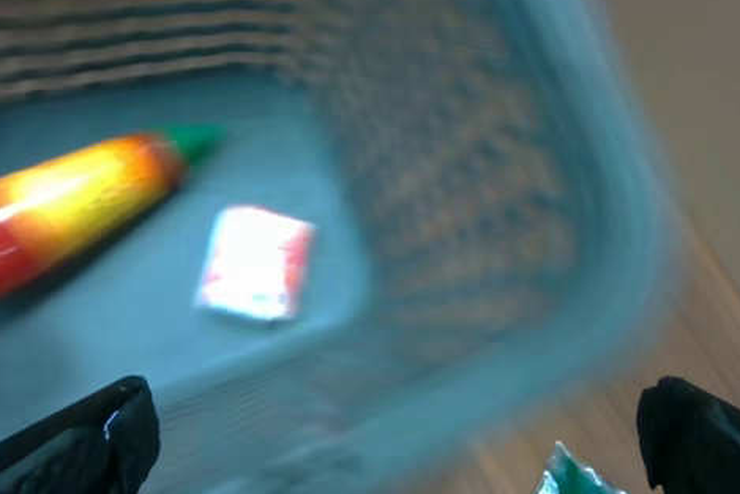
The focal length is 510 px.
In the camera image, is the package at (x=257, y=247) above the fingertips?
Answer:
Yes.
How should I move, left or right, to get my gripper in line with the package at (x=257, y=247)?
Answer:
From the hand's current position, the package at (x=257, y=247) is to the left.
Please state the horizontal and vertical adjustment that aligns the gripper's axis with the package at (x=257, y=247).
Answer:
The in-plane displacement from the gripper axis to the package at (x=257, y=247) amounts to 10.9 centimetres left and 11.0 centimetres down.
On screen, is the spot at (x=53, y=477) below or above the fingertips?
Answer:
The spot at (x=53, y=477) appears below the fingertips in the frame.
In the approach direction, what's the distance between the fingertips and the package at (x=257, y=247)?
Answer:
In the pointing direction, the distance still to close between the jaws and the package at (x=257, y=247) is 26.4 centimetres.
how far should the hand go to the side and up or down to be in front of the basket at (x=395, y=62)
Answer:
The lateral and vertical move bringing the gripper in line with the basket is 0.5 centimetres left and 2.6 centimetres up.
